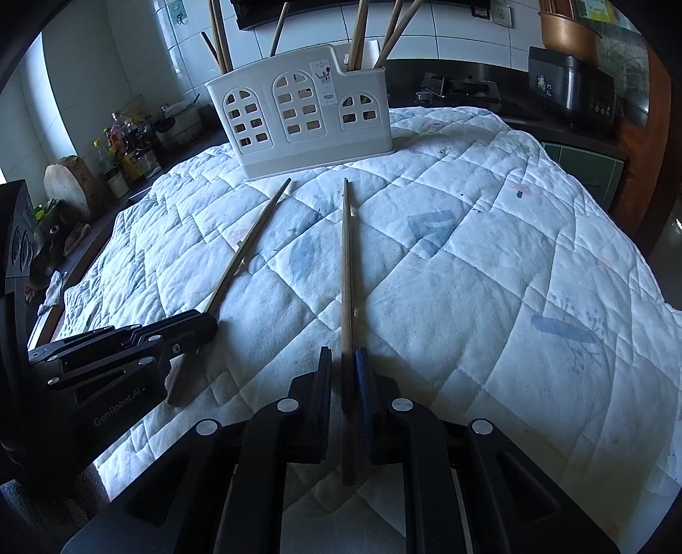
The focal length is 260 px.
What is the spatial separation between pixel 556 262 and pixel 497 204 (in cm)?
7.4

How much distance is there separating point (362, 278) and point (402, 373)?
6.6 centimetres

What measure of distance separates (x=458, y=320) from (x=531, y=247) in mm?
90

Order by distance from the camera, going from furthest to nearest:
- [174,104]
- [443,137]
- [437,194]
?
1. [174,104]
2. [443,137]
3. [437,194]

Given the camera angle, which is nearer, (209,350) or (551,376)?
(551,376)

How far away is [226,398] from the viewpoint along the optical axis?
0.411ft

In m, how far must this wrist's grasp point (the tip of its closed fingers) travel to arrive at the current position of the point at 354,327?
0.021

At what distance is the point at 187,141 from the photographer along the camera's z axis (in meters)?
0.751

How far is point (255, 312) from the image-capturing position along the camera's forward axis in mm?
159

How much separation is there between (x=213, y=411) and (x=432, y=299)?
13.7cm

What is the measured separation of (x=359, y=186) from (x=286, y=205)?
7.2 cm

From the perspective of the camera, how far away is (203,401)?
0.412 ft

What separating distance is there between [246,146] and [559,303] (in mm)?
336

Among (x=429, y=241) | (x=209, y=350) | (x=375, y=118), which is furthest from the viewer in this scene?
(x=375, y=118)

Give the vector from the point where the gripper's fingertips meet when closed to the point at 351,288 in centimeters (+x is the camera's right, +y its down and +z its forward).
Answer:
(0.6, -3.7, 2.7)

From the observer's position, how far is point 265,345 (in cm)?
14.3

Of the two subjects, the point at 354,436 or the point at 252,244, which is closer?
the point at 354,436

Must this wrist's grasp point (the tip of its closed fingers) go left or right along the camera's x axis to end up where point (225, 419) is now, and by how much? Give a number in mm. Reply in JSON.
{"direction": "left", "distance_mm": 61}

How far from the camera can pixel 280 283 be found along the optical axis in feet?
0.561

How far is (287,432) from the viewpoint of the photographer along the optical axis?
0.220 ft

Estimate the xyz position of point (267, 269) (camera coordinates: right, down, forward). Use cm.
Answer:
(-5.1, -1.4, 18.2)

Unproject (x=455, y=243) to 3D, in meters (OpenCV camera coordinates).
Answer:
(0.080, -0.032, 0.166)

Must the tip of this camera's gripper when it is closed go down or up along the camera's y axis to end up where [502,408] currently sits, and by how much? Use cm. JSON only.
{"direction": "down", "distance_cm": 1.9}

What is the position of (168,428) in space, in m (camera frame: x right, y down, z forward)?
(-0.102, 0.082, 0.116)

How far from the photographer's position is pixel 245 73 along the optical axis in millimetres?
187

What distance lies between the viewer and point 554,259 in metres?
0.139

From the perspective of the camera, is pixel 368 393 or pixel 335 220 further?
pixel 335 220
